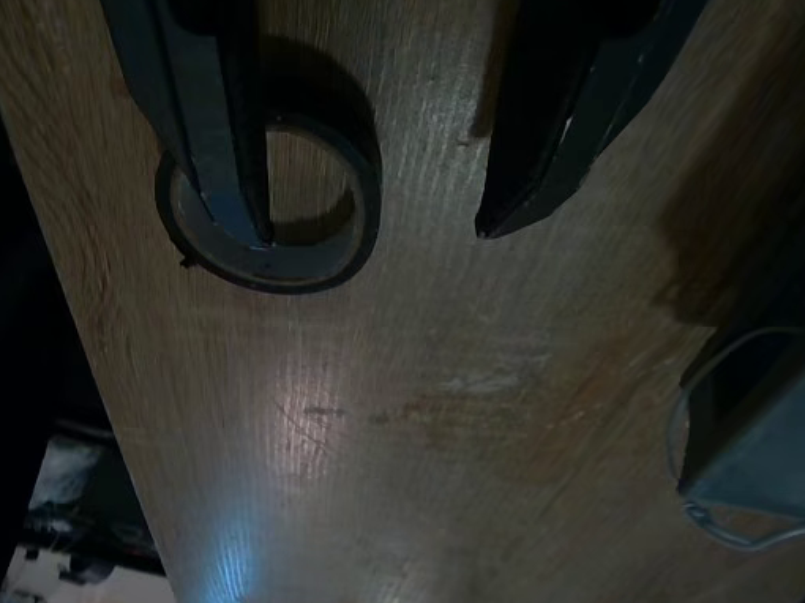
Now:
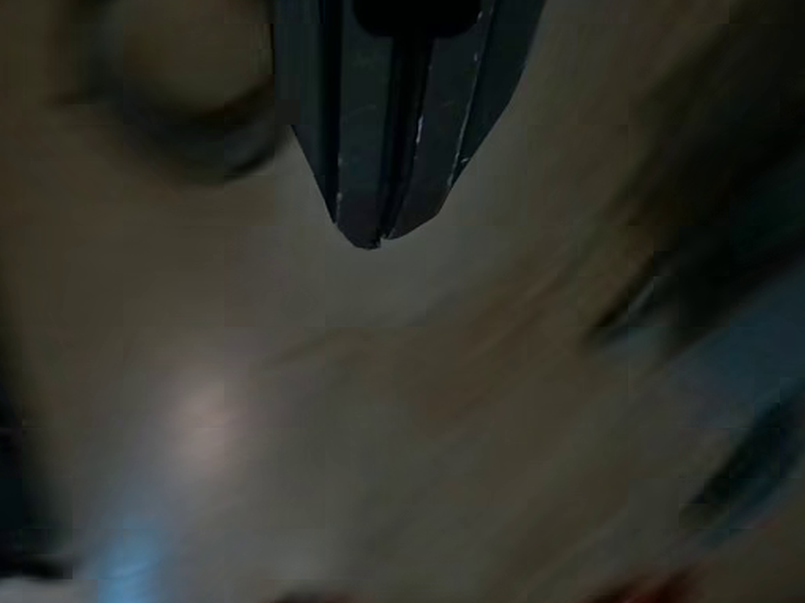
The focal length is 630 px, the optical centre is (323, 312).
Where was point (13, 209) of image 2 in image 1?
[86, 300]
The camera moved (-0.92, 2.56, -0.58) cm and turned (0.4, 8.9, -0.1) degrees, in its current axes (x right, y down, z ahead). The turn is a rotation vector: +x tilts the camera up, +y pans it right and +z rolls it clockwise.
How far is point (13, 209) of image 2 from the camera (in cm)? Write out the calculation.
Same point in image 1: (86, 300)
Lens distortion: small
With the camera's turn undone = (86, 300) rotated by (-0.4, -8.9, 0.1) degrees = (-34, 303)
Shift in y = 303 - 209 = 94 px
Pixels from centre = 303 - 312 = -9 px
Depth = (focal length * move down - pixels from centre * move ahead) / shift = (630 * 2.56 - (-9) * (-0.58)) / 94 = (1612.8 - 5.22) / 94 = 1607.58 / 94 = 17.1 cm
